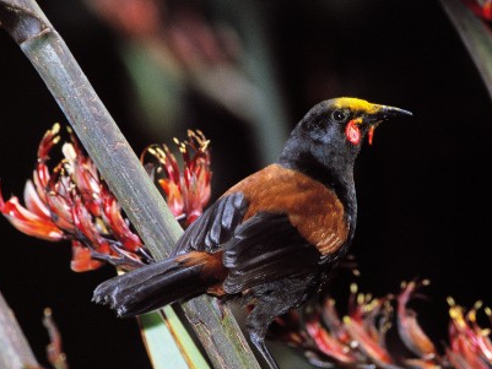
**Question:** How far should the jaws open to grab the bird seen at (266, 232)? In centimeters, please.
**Answer:** 8.4 cm

